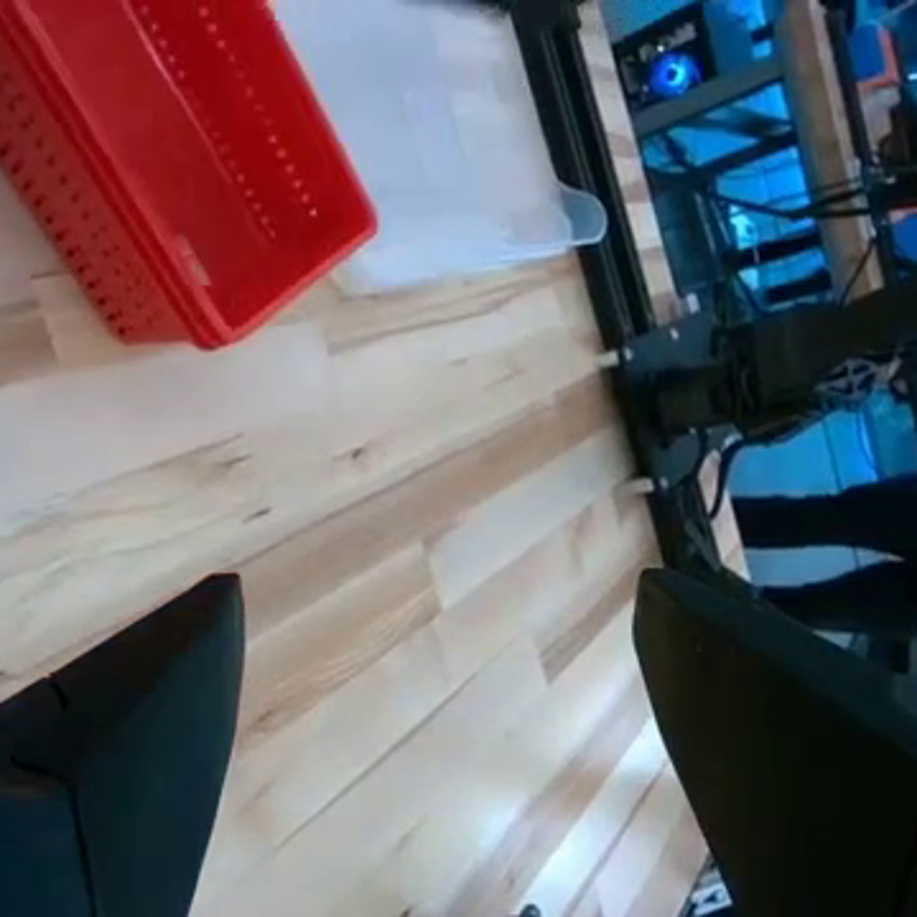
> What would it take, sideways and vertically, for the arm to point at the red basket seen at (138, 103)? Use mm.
left by 109, up by 82
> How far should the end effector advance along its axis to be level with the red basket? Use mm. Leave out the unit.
292
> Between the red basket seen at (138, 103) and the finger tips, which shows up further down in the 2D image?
the finger tips
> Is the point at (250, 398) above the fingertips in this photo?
yes
